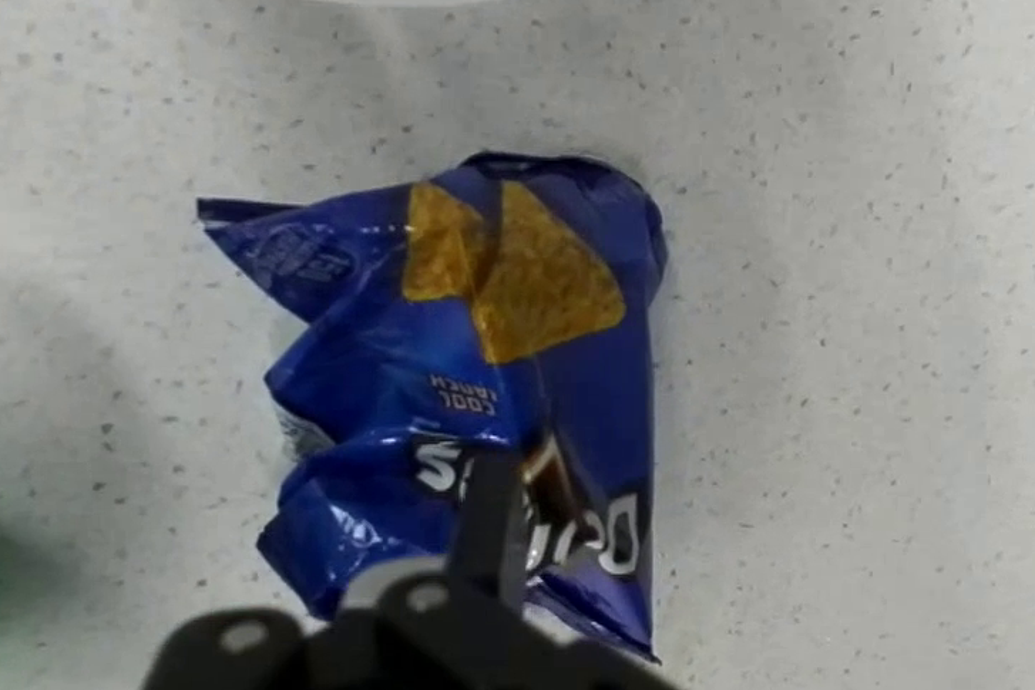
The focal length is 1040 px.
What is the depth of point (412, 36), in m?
0.249
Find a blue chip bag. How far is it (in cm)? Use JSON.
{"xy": [469, 278], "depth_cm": 20.7}
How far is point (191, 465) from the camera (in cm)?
26.6
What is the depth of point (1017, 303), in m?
0.349
